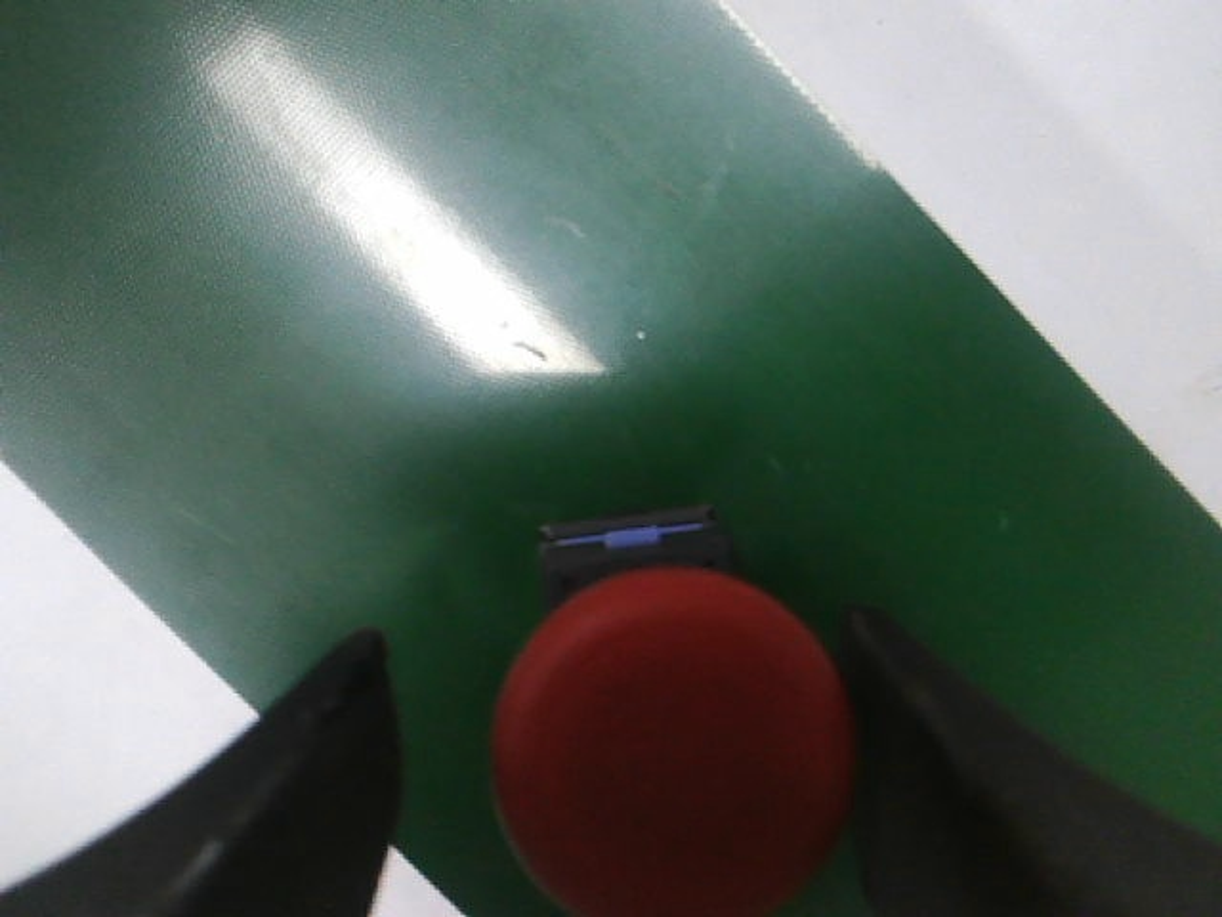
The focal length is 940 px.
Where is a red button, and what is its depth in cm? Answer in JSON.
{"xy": [673, 736], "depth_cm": 10.8}
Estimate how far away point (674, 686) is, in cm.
10.9
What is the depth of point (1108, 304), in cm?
24.1
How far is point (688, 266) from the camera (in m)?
0.170
